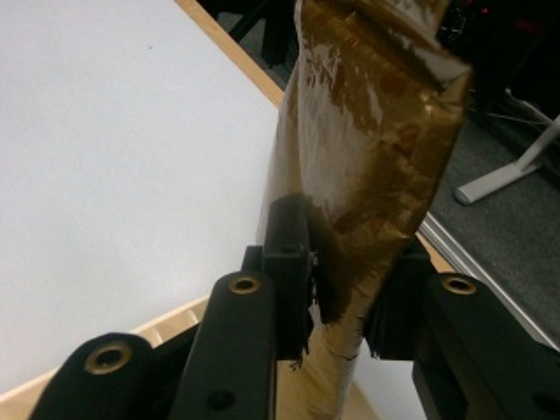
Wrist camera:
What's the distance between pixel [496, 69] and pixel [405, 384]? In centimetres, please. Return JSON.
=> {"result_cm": 185.1}
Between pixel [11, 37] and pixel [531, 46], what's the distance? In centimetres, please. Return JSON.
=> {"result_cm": 138.0}
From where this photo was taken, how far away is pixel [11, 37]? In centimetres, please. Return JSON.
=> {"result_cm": 43.5}
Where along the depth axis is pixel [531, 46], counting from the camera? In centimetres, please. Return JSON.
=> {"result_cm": 118.6}
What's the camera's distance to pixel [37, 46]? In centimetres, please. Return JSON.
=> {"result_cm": 43.3}
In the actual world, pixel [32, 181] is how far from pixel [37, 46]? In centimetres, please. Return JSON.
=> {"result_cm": 20.5}
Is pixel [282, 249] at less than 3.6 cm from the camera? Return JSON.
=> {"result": false}
